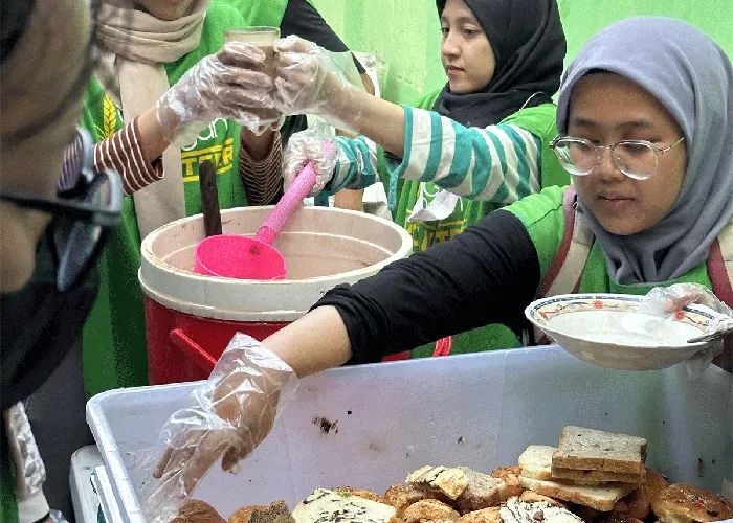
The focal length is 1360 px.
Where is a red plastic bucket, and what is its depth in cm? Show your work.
Position in the image: (244, 301)
Edge pixels: (146, 324), (397, 226)
Apparent span = √((397 − 146)² + (324 − 226)²) = 269 px
Actual span ≈ 35.8 cm
Depth = focal length × actual span / apparent span = 1360 × 35.8 / 269 = 181.0 cm
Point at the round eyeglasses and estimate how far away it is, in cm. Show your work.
Position in the image: (620, 153)
Edge pixels: (555, 153), (680, 142)
Apparent span = √((680 − 555)² + (153 − 142)²) = 125 px
Actual span ≈ 14.6 cm
Depth = focal length × actual span / apparent span = 1360 × 14.6 / 125 = 158.8 cm
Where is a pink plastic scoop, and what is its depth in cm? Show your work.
Position in the image: (257, 247)
Edge pixels: (209, 275), (315, 179)
Apparent span = √((315 − 209)² + (275 − 179)²) = 143 px
Actual span ≈ 20.3 cm
Depth = focal length × actual span / apparent span = 1360 × 20.3 / 143 = 193.1 cm
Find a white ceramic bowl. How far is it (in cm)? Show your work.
Position in the image: (619, 330)
Edge pixels: (525, 315), (713, 342)
Apparent span = √((713 − 525)² + (342 − 315)²) = 190 px
Actual span ≈ 20.9 cm
Depth = focal length × actual span / apparent span = 1360 × 20.9 / 190 = 149.6 cm
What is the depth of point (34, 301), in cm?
99.0
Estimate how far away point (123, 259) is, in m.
2.071
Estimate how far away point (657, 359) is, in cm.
143.6
